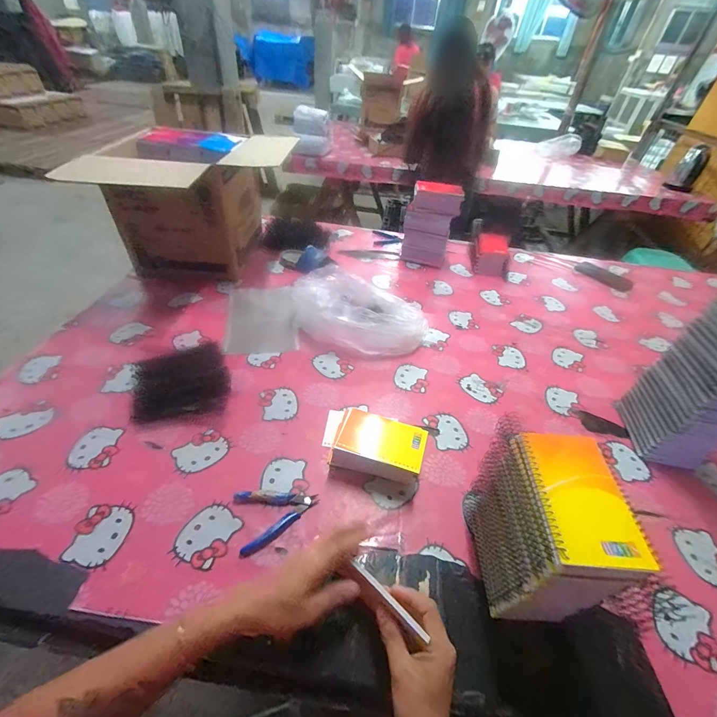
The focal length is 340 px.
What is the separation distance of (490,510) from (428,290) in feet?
2.272

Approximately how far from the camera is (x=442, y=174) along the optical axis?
1.833 m

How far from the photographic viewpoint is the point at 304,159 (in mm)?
2123

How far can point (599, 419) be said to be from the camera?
687 millimetres

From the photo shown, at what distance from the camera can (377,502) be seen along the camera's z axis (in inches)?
20.96

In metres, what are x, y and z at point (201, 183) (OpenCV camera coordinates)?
(-0.363, -0.406, 0.788)

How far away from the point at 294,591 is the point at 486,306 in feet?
2.753

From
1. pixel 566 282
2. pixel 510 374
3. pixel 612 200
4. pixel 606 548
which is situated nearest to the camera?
pixel 606 548

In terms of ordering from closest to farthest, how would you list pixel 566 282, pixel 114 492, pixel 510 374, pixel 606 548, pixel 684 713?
pixel 606 548, pixel 684 713, pixel 114 492, pixel 510 374, pixel 566 282

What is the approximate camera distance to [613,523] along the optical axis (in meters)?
0.315

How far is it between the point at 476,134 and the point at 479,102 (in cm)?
13.3

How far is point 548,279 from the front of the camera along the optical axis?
1.106 metres

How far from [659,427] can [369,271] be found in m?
0.757

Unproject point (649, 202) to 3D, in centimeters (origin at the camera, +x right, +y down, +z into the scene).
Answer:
(168.4, -90.5, 199.4)

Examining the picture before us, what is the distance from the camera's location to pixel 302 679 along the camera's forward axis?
0.392 meters

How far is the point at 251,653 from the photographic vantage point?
39.5 cm

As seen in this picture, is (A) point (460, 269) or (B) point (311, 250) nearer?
(B) point (311, 250)

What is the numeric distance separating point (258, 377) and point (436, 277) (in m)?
0.648

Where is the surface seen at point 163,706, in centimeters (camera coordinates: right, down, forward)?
(-53.9, 96.3, 94.5)

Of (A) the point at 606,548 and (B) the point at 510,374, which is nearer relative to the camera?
(A) the point at 606,548

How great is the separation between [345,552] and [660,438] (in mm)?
578

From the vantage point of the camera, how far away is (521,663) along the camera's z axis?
411 millimetres

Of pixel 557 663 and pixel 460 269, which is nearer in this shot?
pixel 557 663
